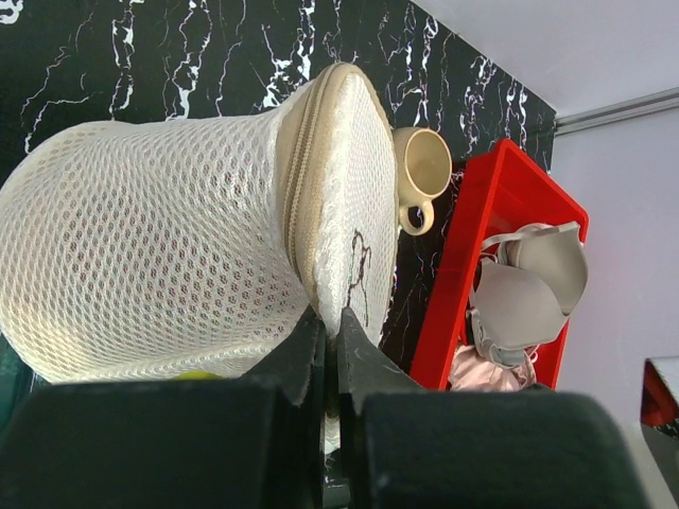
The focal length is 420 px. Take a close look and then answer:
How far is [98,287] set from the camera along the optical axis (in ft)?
0.52

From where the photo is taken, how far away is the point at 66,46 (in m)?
0.37

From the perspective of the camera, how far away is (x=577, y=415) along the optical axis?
0.03 meters

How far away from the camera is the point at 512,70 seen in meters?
0.75

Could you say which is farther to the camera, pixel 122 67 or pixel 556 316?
pixel 556 316

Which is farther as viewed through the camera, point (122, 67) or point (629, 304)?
point (629, 304)

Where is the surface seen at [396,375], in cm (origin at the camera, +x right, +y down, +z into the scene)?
(1.1, 2.4, 8.6)

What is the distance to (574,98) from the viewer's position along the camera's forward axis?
2.638 feet

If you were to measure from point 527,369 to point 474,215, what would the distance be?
273mm

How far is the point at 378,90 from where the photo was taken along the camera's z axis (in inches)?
22.80

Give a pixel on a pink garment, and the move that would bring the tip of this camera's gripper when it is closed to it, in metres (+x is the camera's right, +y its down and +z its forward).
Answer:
(483, 366), offset (0.222, 0.148, 0.488)

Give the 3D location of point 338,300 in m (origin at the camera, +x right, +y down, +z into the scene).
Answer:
(-0.001, 0.013, 0.130)

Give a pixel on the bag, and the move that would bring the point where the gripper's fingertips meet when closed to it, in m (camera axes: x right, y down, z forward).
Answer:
(180, 255), offset (-0.056, -0.021, 0.001)

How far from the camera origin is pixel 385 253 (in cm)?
20.6

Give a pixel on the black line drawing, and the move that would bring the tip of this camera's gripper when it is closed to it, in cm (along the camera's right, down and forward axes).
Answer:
[358,270], offset (0.9, -1.4, 1.7)

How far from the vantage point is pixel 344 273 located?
0.451 feet

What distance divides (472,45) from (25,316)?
2.443 ft

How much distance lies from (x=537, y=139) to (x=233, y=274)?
32.48 inches

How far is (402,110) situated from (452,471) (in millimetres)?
626

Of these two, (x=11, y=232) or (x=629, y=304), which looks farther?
(x=629, y=304)
